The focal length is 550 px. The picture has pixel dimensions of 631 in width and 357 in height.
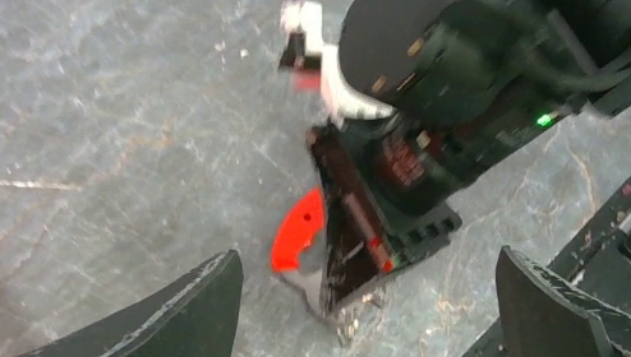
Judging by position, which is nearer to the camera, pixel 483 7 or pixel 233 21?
pixel 483 7

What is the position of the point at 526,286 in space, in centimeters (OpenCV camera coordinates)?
(4.5, 2.3, 11.2)

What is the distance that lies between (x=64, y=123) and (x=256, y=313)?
22.9 centimetres

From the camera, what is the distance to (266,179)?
0.486 m

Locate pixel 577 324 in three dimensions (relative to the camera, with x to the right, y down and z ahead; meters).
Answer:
(0.044, 0.024, 0.087)

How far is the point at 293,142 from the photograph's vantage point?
0.514m

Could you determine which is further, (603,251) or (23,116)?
(603,251)

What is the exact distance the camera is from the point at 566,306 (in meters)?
0.094

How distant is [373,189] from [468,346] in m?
0.196

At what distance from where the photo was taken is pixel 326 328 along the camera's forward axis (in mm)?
417

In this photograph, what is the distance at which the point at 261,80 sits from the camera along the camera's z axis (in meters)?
0.551

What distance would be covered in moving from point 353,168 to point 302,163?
0.191 m

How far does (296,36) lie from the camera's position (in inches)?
13.59

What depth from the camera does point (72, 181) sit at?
0.451 m

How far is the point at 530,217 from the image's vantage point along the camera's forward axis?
0.516 m

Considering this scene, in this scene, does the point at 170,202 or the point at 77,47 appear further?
the point at 77,47

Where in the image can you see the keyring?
[300, 235]

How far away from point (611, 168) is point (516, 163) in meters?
0.121
